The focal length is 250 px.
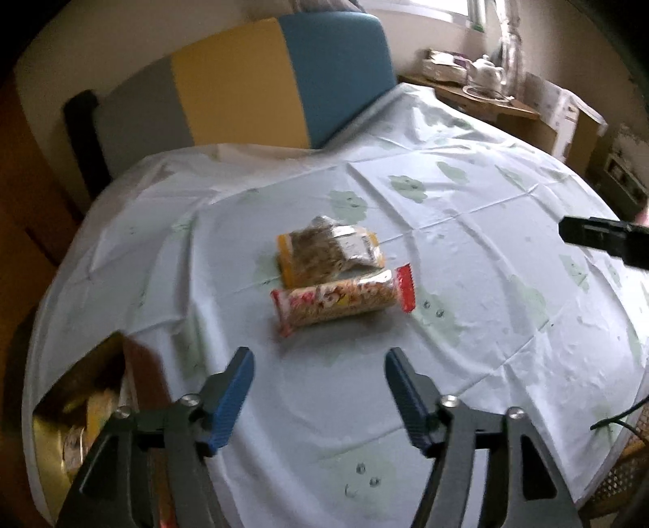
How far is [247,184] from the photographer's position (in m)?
0.53

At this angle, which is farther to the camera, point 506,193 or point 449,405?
point 506,193

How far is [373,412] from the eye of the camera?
0.16 metres

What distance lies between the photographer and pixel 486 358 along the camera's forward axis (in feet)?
0.55

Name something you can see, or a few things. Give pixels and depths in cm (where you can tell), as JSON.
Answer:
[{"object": "wicker seat", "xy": [625, 466]}, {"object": "gold-lined box", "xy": [81, 398]}, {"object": "cloud-print tablecloth", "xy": [466, 252], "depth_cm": 23.4}]

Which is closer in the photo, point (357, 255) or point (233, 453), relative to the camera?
point (233, 453)

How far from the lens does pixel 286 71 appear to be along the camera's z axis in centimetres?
57.4

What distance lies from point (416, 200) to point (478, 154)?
0.743 ft

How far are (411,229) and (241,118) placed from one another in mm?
705

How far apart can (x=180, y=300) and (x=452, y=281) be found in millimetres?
280

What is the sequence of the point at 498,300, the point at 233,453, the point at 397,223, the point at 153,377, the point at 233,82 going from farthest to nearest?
the point at 233,82, the point at 397,223, the point at 498,300, the point at 153,377, the point at 233,453

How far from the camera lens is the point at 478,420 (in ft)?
0.21

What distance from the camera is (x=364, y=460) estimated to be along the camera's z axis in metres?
0.14

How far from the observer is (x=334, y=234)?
0.737 feet

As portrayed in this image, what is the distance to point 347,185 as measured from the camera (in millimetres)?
319

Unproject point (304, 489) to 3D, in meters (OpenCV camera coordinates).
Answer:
(-0.010, 0.142, 0.129)

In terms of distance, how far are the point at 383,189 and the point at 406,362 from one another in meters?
0.27

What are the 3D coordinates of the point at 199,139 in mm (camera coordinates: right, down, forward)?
(-397, -478, 658)
